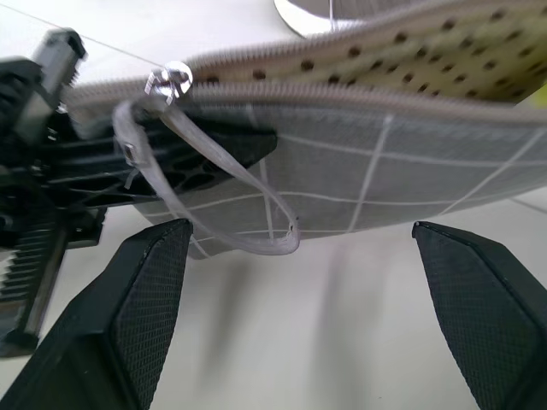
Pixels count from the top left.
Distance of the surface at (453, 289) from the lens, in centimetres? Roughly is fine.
8cm
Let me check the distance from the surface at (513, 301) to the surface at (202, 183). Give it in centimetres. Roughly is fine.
8cm
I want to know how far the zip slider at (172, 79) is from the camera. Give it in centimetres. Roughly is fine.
8cm
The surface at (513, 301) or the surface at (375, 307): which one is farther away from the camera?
The surface at (375, 307)
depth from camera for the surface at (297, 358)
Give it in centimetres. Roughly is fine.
16cm
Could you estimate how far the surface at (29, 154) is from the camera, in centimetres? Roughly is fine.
9cm
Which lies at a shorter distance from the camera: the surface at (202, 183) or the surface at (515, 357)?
The surface at (515, 357)
